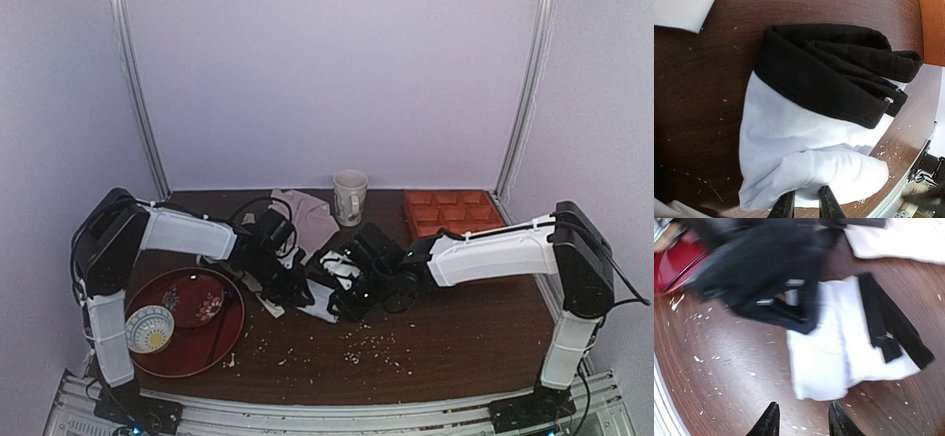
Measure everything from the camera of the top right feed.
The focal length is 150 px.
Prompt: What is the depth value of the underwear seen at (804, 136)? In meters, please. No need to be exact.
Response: 0.08 meters.

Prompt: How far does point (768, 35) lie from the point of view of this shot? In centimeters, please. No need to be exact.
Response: 6 centimeters.

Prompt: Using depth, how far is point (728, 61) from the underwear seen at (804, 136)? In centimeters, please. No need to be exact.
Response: 5 centimeters.

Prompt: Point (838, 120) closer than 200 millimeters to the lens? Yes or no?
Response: Yes.

